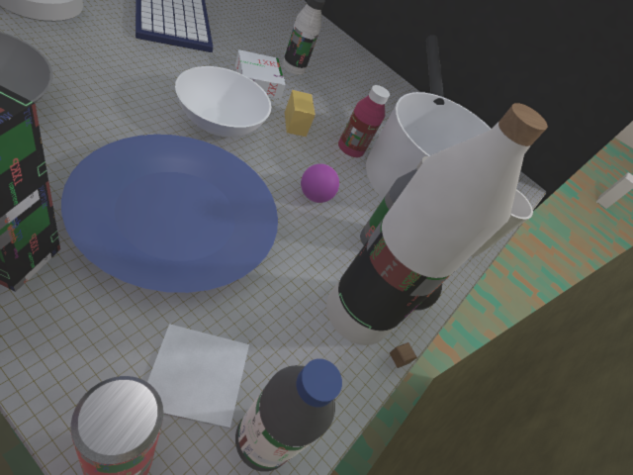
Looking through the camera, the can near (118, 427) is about 262 millimeters away.
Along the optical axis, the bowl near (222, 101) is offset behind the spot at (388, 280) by 273 millimeters.
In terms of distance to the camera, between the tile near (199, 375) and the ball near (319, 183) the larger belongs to the ball.
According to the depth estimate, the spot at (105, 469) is 264 millimeters from the camera.
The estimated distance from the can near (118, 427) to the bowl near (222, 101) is 551 millimeters.
